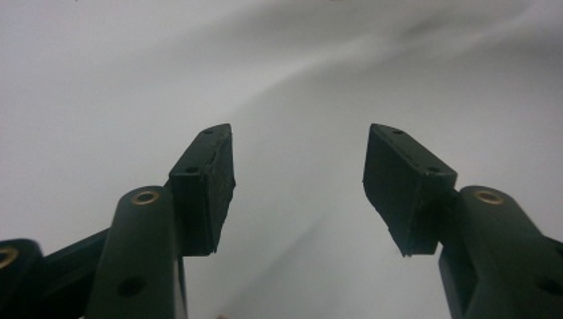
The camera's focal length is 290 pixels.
I wonder if the surface at (200, 246) is further away from the camera than the surface at (137, 23).
No.
I wonder if the surface at (202, 188) is further away from the camera than the surface at (213, 75).
No.
how far the surface at (135, 162) from the surface at (180, 153)
Report lengths in inches.
1.0
Let me know the depth of the surface at (135, 162). Report lengths in inches.
6.6
The surface at (325, 225) closer than 8 inches to the lens?
Yes.
